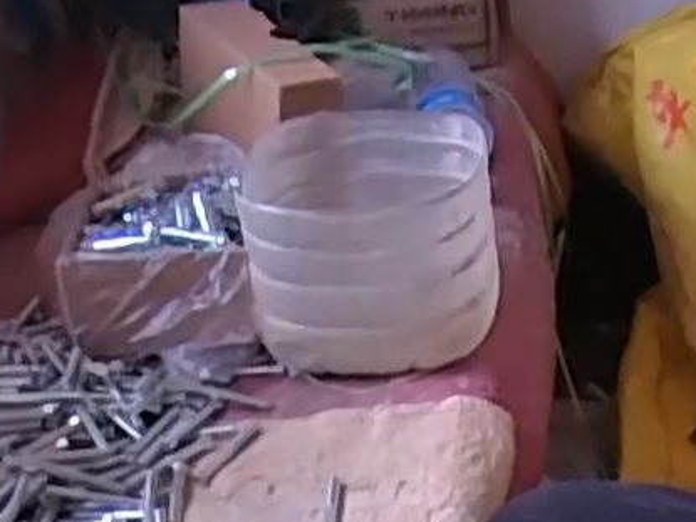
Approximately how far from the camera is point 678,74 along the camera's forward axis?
3.463 ft

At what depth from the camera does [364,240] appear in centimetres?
62.4

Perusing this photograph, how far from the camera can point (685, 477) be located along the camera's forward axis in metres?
0.979

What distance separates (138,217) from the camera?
76.6 centimetres

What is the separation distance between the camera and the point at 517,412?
664 millimetres

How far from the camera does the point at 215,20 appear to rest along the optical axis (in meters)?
0.905

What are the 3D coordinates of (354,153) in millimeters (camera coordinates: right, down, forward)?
(5, -70, 749)

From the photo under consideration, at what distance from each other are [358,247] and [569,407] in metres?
0.568

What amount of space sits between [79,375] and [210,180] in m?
0.201

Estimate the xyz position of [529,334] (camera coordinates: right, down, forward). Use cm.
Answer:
(12.1, 5.0, 73.3)

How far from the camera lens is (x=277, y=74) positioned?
81.3cm

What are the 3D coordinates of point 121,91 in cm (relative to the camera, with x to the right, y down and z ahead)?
(-20.3, -14.9, 102.4)

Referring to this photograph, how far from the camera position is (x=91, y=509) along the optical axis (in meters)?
0.608

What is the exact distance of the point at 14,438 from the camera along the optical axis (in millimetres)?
637
